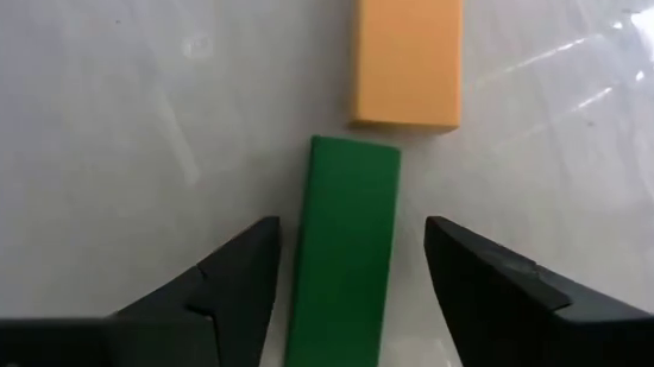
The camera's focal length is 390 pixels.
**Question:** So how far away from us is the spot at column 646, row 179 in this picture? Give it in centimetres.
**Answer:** 12.0

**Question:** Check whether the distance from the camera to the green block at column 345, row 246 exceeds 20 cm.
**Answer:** No.

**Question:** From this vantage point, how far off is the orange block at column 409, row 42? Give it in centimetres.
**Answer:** 9.6

